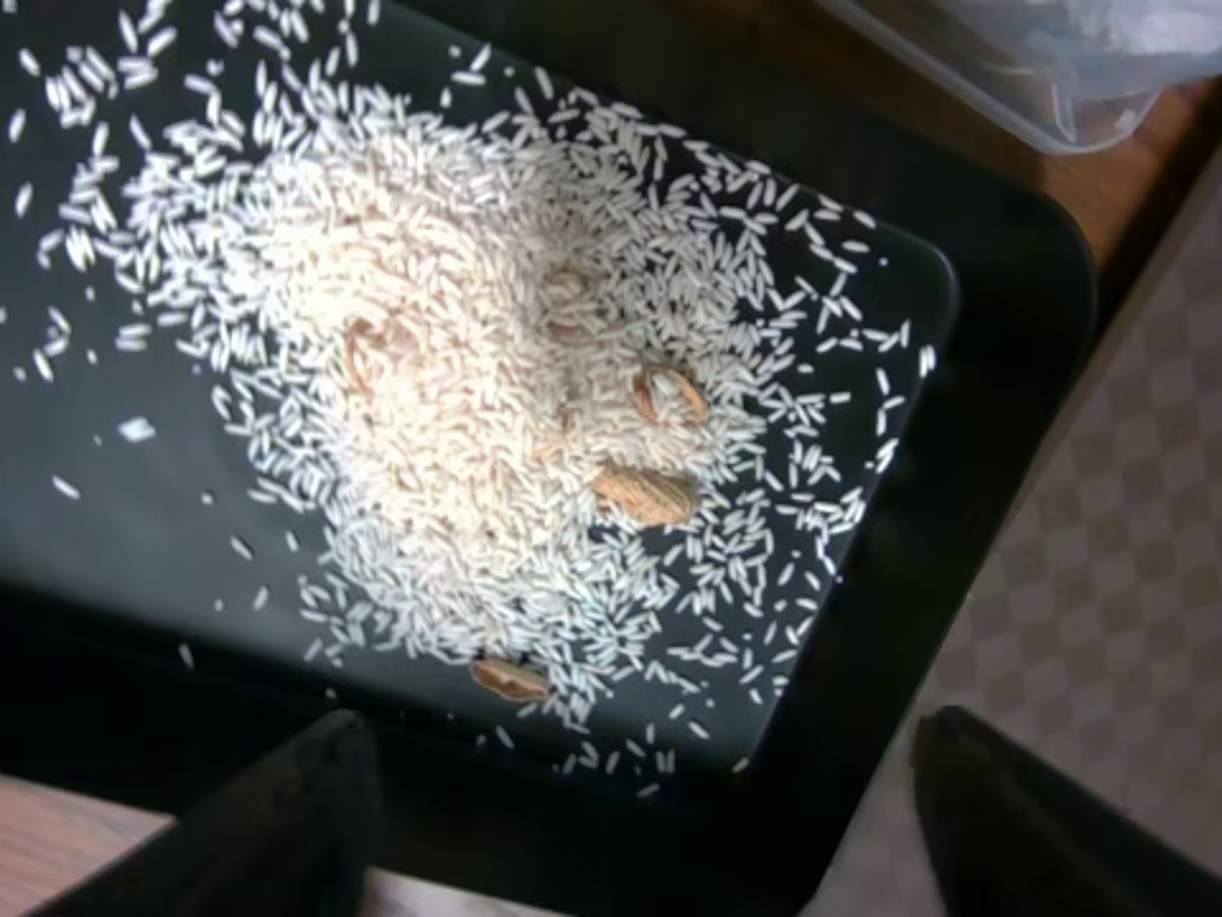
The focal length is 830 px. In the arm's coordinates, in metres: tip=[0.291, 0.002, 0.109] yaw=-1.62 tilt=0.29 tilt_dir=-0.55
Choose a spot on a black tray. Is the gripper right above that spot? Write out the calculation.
Black tray: at (19, 686)
Where the gripper would land: (574, 502)
Gap right in the picture: about -0.125 m
Gap up in the picture: about -0.036 m
Picture right, in the arm's axes = (cos(yaw), sin(yaw)) = (cos(-1.62), sin(-1.62)) = (-0.049, -0.999)
Picture up, in the arm's axes = (-sin(yaw), cos(yaw)) = (0.999, -0.049)
Move = gap right * picture right + gap up * picture up = -0.125 * (-0.049, -0.999) + (-0.036) * (0.999, -0.049) = (-0.030, 0.127) m
Target = tip + move = (0.291, 0.002) + (-0.030, 0.127) = (0.261, 0.129) m
Length of the move = sqrt((-0.030)^2 + 0.127^2) = 0.130 m
Lined up (within 0.02 m)? 0.130 >= 0.02, so no
